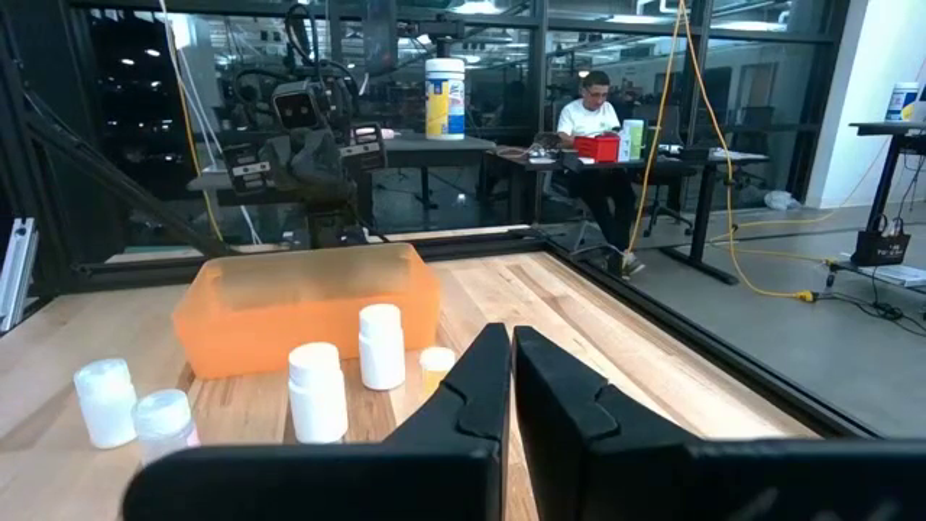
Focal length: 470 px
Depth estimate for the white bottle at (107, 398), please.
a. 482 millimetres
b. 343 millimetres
b
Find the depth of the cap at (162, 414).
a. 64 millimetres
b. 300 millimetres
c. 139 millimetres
b
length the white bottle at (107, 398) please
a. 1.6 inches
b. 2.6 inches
b
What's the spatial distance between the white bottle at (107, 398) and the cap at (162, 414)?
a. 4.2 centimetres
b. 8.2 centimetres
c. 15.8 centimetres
b
